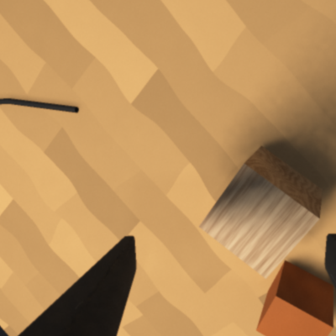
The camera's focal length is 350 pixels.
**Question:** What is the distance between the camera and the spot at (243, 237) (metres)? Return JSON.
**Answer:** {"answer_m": 0.189}

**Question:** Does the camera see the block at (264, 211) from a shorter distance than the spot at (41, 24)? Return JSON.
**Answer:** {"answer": true}

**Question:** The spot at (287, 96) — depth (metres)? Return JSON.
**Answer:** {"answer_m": 0.204}

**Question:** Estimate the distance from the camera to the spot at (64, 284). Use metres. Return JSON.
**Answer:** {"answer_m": 0.333}

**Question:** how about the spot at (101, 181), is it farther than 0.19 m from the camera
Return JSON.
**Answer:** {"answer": true}

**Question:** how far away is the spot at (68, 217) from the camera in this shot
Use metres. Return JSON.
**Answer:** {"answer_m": 0.310}

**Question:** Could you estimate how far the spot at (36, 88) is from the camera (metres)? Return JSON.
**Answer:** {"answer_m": 0.288}

